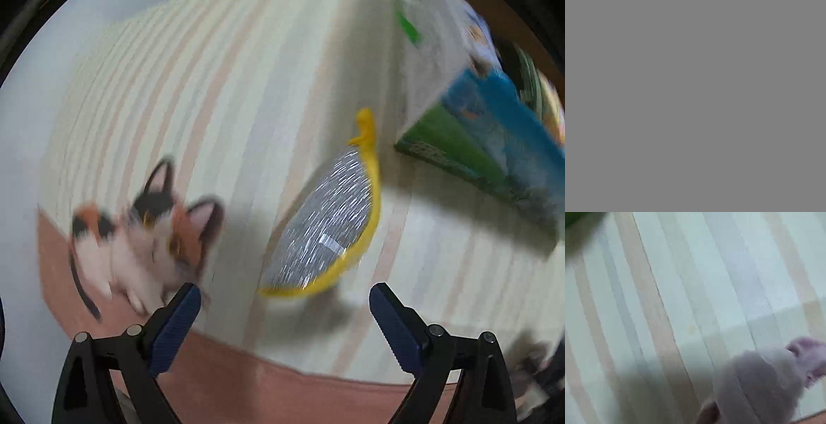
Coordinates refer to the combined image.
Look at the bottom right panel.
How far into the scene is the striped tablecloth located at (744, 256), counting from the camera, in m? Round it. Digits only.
0.14

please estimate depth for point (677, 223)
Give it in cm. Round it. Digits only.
15

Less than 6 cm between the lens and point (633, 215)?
No.

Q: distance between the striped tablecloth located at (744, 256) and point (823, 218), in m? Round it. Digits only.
0.07

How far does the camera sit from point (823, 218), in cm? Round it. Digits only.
13

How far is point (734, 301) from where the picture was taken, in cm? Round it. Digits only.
14

